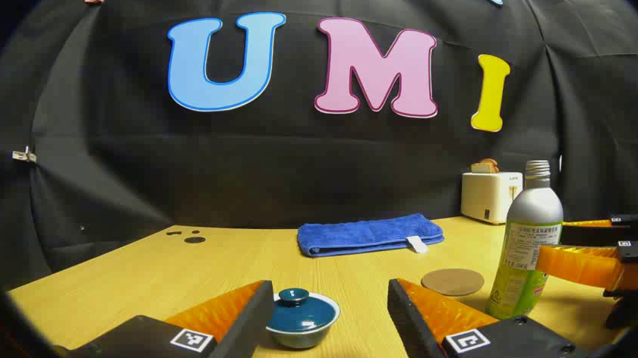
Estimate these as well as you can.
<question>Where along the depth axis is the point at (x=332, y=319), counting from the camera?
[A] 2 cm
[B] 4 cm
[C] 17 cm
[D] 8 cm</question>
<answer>[C]</answer>
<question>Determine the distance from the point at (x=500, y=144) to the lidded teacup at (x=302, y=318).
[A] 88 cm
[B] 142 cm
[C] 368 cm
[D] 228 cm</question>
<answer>[A]</answer>
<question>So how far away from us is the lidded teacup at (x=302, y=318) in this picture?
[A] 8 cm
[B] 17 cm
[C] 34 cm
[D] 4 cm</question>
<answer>[B]</answer>
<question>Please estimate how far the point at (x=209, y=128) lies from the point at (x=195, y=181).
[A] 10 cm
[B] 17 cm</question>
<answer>[B]</answer>
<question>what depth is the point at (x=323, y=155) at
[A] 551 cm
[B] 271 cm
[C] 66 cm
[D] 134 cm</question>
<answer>[C]</answer>
